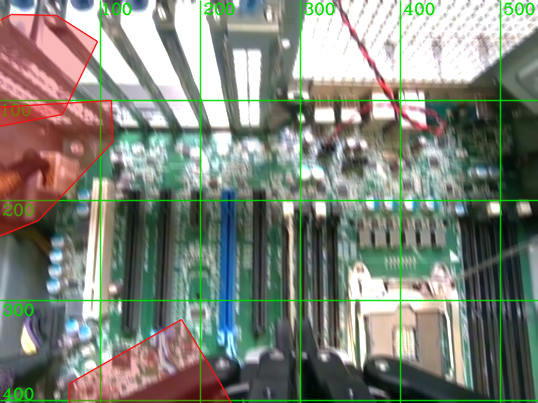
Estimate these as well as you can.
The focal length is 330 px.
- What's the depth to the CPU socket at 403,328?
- ~218 mm
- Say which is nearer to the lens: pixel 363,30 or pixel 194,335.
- pixel 363,30
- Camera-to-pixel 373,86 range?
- ~208 mm
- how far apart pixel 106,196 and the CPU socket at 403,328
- ~212 mm
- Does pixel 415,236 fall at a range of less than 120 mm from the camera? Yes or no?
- no
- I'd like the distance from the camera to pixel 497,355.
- ~217 mm
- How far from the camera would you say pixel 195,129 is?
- ~231 mm
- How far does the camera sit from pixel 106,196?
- ~209 mm
